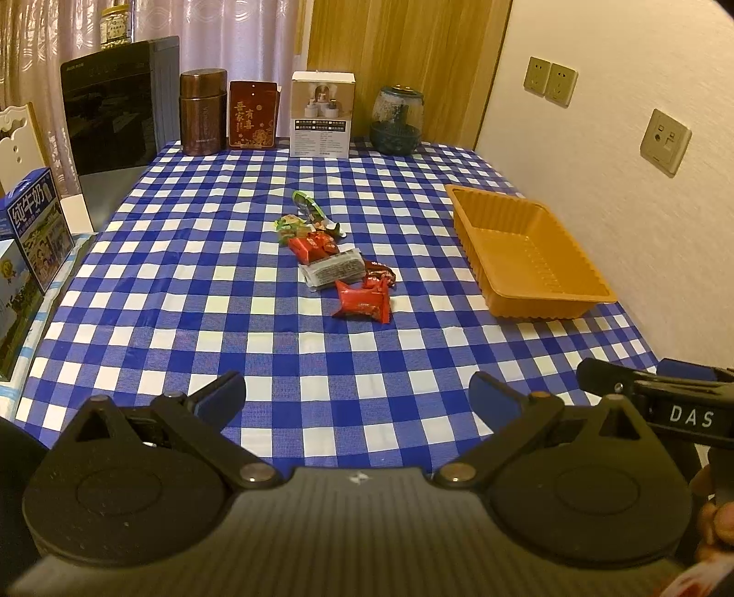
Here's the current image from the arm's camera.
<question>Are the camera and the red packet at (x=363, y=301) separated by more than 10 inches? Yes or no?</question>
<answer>Yes.</answer>
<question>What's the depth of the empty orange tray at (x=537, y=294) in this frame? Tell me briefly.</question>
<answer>About 14 inches from the camera.</answer>
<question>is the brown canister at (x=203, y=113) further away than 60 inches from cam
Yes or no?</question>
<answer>No.</answer>
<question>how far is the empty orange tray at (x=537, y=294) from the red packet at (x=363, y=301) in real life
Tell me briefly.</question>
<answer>Around 8 inches.</answer>
